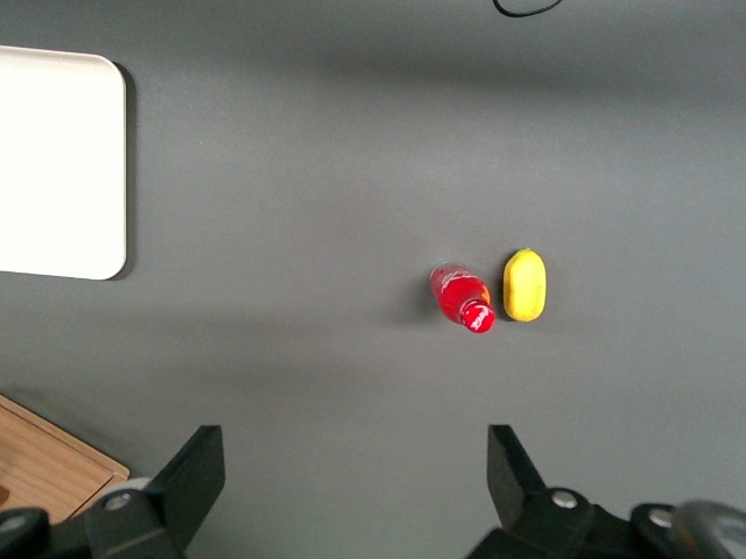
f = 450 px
(1) Should the TCP slide left or right to align with the bottle?
Solution: right
(2) how far ahead of the gripper tips is the bottle along its axis
Solution: 27.0 cm
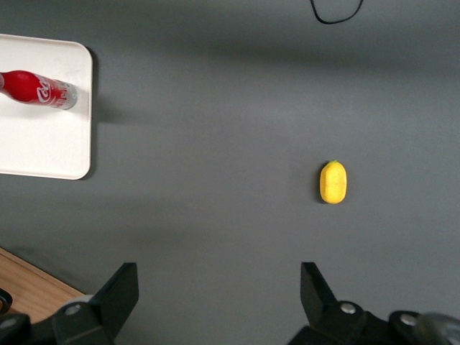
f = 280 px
(3) Should the TCP slide left or right to align with the bottle?
Solution: left
(4) how far ahead of the gripper tips is the bottle along its axis
Solution: 28.1 cm
